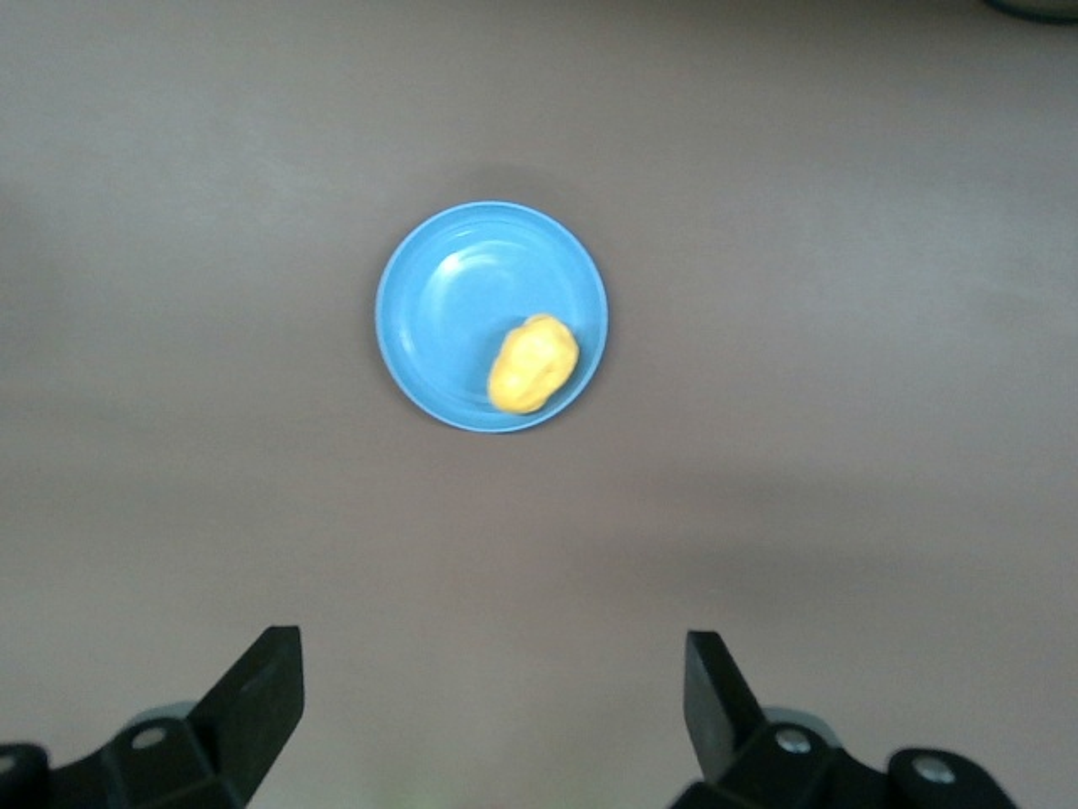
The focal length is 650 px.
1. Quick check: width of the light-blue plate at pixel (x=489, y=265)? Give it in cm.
20.0 cm.
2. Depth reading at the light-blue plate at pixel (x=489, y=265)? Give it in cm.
57.8 cm.
